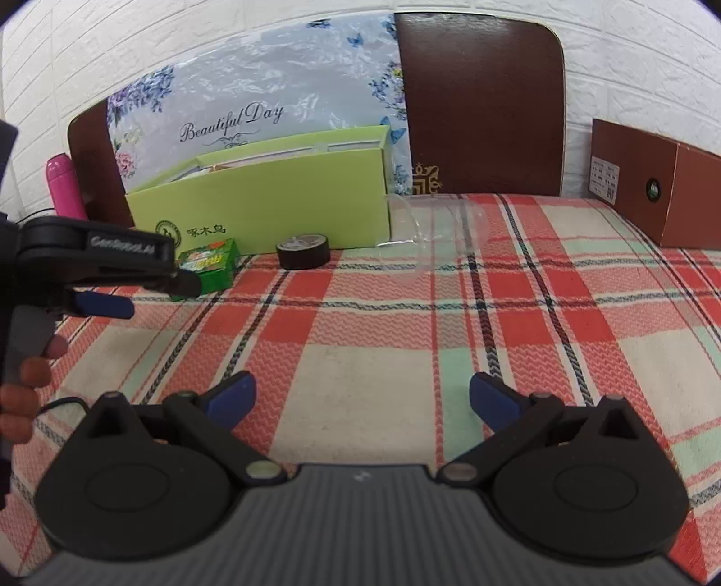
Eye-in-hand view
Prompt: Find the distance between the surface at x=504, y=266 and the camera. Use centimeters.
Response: Estimated at 25.5 cm.

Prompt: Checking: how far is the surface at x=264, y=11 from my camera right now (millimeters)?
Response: That's 322 mm.

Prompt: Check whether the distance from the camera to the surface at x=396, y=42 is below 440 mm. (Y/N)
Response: Y

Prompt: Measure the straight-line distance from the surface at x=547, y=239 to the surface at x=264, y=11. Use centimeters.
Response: approx 45.4 cm

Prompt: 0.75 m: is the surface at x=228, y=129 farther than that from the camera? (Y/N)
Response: N

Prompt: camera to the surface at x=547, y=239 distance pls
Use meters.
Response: I'd say 0.276 m.

